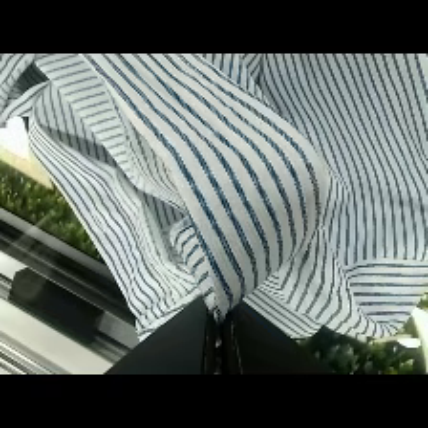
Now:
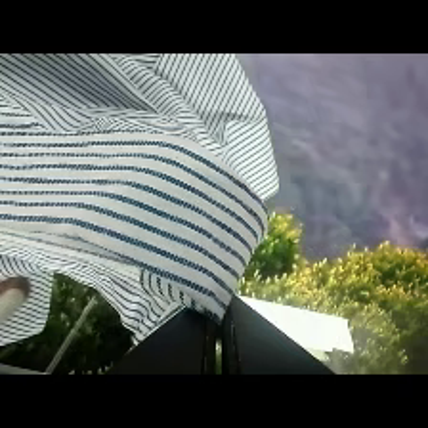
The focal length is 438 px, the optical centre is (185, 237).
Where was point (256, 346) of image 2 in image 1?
on the gripper
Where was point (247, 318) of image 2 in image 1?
on the gripper
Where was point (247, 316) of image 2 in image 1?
on the gripper
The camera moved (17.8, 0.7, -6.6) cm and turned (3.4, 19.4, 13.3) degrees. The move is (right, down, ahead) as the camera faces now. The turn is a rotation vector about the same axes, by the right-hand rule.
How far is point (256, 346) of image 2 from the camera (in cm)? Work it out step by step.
In image 1: it moves with the camera, so can't triangulate
Depth ≈ 11.7 cm
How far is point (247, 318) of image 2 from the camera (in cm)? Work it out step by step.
In image 1: it moves with the camera, so can't triangulate
Depth ≈ 13.8 cm
